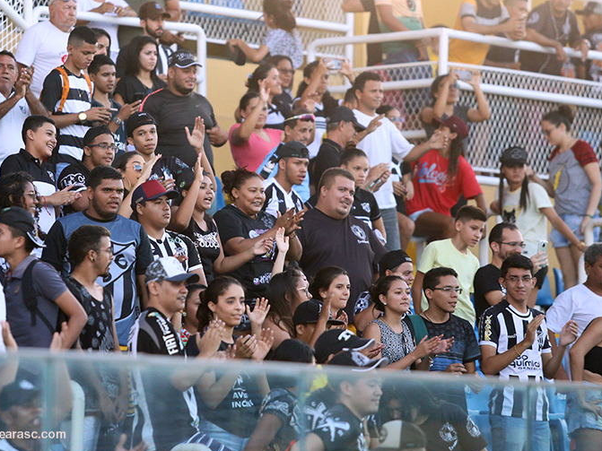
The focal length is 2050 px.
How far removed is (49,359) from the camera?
24.5 ft

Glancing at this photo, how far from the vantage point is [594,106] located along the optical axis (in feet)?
76.3

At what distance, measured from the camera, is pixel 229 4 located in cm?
2318

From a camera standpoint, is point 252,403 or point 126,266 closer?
point 252,403

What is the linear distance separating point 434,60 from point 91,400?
50.0 feet

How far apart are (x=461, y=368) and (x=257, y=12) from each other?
421 inches

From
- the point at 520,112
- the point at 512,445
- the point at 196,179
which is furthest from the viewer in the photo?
the point at 520,112

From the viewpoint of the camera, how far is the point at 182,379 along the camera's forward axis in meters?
7.94

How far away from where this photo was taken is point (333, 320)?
1217 cm

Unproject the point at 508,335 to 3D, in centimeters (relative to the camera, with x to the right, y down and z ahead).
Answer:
(135, 72, 1334)

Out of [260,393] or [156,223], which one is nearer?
[260,393]

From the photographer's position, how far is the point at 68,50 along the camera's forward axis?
1529cm

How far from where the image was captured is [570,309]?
591 inches

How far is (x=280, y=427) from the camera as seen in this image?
27.1ft

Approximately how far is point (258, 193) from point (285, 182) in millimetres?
1360

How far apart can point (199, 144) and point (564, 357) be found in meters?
3.22

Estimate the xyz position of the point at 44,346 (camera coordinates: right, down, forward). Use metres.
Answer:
(-1.23, 0.58, 9.80)

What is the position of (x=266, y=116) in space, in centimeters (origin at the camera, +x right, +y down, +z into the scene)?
(-30, -95, 1781)

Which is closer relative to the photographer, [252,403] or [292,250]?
[252,403]

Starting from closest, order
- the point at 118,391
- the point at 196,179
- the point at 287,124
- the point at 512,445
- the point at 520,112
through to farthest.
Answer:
the point at 118,391 < the point at 512,445 < the point at 196,179 < the point at 287,124 < the point at 520,112

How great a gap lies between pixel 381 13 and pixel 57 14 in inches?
253

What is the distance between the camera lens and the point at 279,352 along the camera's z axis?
10.6 meters

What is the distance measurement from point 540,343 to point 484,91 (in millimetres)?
8677
